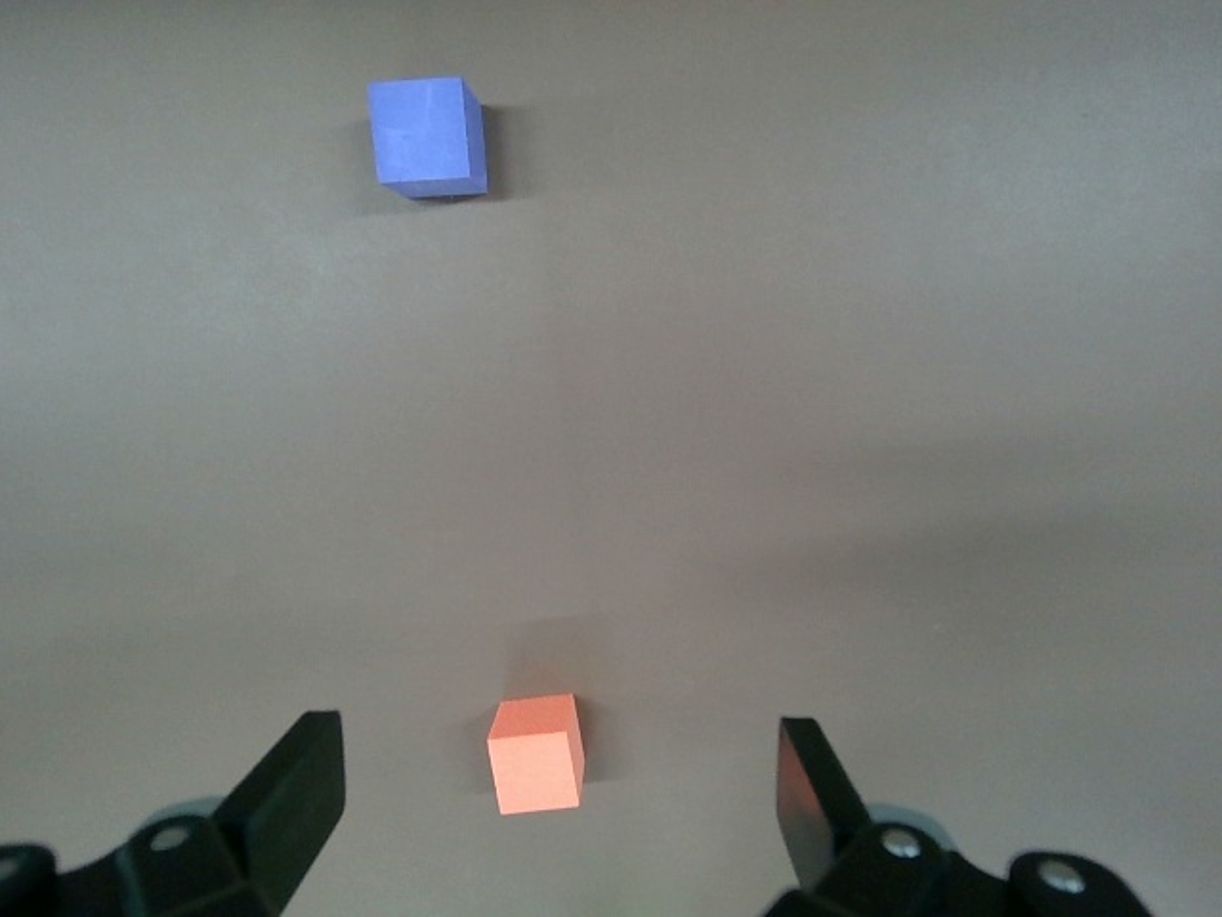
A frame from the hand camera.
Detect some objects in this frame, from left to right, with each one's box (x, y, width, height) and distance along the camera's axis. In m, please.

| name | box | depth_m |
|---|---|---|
| blue cube | [369, 76, 120, 123] | 0.459 |
| orange cube | [487, 693, 97, 123] | 0.544 |

